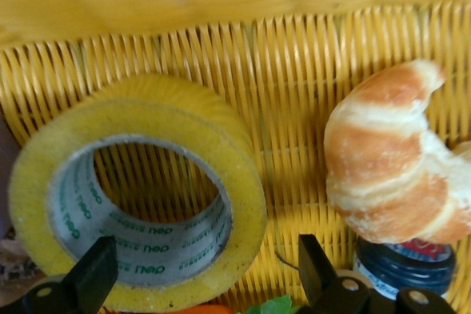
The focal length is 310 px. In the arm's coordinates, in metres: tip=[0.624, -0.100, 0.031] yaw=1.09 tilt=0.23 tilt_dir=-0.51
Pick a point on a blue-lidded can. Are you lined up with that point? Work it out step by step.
Blue-lidded can: at (407, 262)
Spot straight below the gripper: (208, 239)
Gap right in the picture ≈ 0.103 m
Gap up in the picture ≈ -0.010 m
Picture right, in the arm's axes = (cos(yaw), sin(yaw)) = (cos(1.09), sin(1.09)) = (0.462, 0.887)
Picture up, in the arm's axes = (-sin(yaw), cos(yaw)) = (-0.887, 0.462)
Move = gap right × picture right + gap up × picture up = 0.103 × (0.462, 0.887) + (-0.010) × (-0.887, 0.462) = (0.056, 0.087) m
Goal = tip + move = (0.624, -0.100) + (0.056, 0.087) = (0.680, -0.013) m
Length of the move = √(0.056² + 0.087²) = 0.103 m
Lined up (within 0.02 m)? 0.103 ≥ 0.02, so no
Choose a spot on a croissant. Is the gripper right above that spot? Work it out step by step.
Croissant: at (395, 165)
Spot straight below the gripper: (208, 239)
Gap right in the picture ≈ 0.084 m
Gap up in the picture ≈ 0.048 m
Picture right, in the arm's axes = (cos(yaw), sin(yaw)) = (cos(1.09), sin(1.09)) = (0.462, 0.887)
Picture up, in the arm's axes = (-sin(yaw), cos(yaw)) = (-0.887, 0.462)
Move = gap right × picture right + gap up × picture up = 0.084 × (0.462, 0.887) + 0.048 × (-0.887, 0.462) = (-0.004, 0.097) m
Goal = tip + move = (0.624, -0.100) + (-0.004, 0.097) = (0.620, -0.003) m
Length of the move = √((-0.004)² + 0.097²) = 0.097 m
Lined up (within 0.02 m)? 0.097 ≥ 0.02, so no
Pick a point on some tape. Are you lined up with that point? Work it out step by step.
Tape: at (134, 191)
Spot straight below the gripper: (208, 239)
Gap right in the picture ≈ -0.046 m
Gap up in the picture ≈ 0.012 m
Picture right, in the arm's axes = (cos(yaw), sin(yaw)) = (cos(1.09), sin(1.09)) = (0.462, 0.887)
Picture up, in the arm's axes = (-sin(yaw), cos(yaw)) = (-0.887, 0.462)
Move = gap right × picture right + gap up × picture up = -0.046 × (0.462, 0.887) + 0.012 × (-0.887, 0.462) = (-0.032, -0.035) m
Goal = tip + move = (0.624, -0.100) + (-0.032, -0.035) = (0.592, -0.135) m
Length of the move = √((-0.032)² + (-0.035)²) = 0.047 m
Lined up (within 0.02 m)? 0.047 ≥ 0.02, so no
